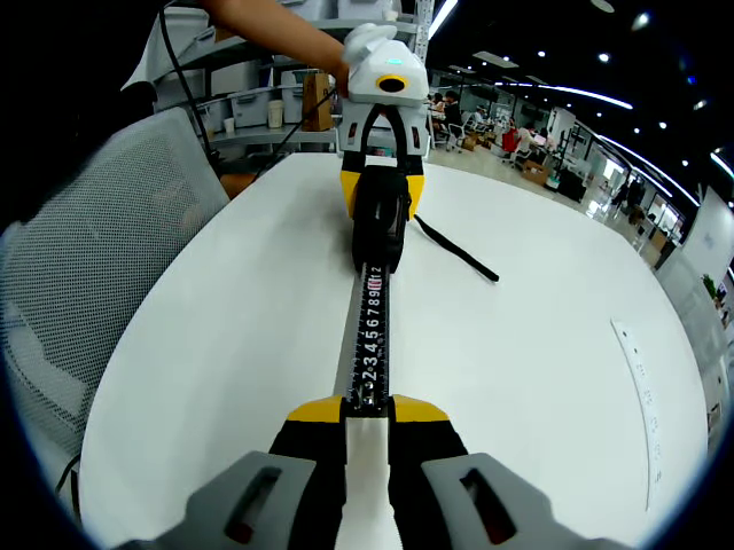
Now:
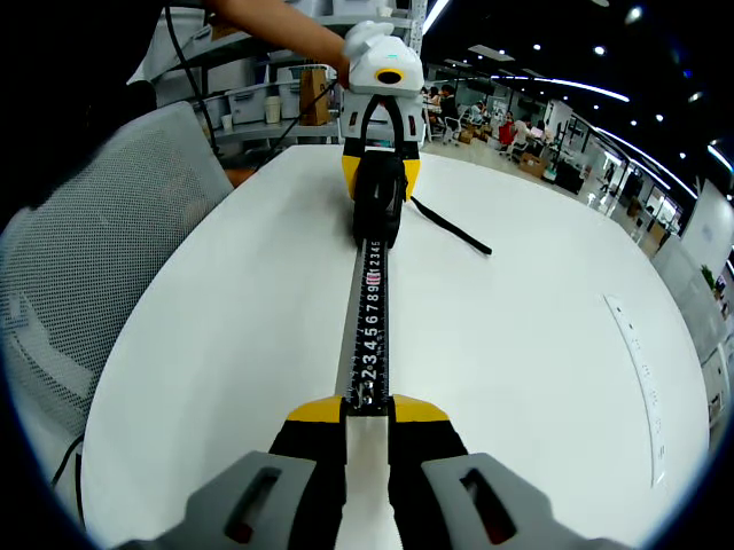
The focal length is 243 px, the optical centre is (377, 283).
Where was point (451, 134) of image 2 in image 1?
[454, 141]
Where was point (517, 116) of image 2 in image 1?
[521, 123]
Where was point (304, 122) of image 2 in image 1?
[306, 127]
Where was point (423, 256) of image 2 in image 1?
[425, 278]
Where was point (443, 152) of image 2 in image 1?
[446, 161]
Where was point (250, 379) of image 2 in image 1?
[243, 410]
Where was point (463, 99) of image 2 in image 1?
[467, 105]
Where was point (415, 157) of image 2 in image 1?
[419, 172]
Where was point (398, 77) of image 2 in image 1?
[401, 85]
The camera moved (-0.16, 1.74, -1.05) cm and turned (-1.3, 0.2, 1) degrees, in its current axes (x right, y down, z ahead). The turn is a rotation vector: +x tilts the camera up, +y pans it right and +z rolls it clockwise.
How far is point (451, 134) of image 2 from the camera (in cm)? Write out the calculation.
Match in image 1: (454, 141)
Lens distortion: too large to triangulate
Estimated depth ≈ 355.9 cm
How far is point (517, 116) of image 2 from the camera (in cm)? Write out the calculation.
Match in image 1: (521, 123)
Lens distortion: too large to triangulate
Estimated depth ≈ 380.1 cm
